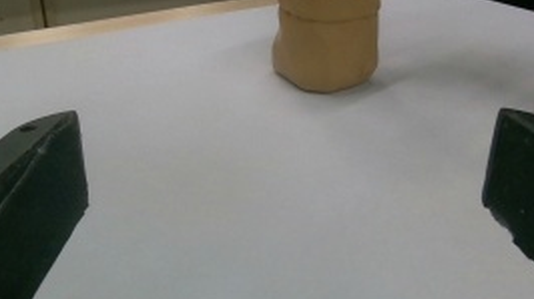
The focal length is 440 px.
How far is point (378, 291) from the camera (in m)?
0.183
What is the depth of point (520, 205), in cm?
8.1
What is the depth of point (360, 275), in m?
0.189
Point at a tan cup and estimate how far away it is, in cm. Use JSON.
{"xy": [324, 43], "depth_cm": 31.4}
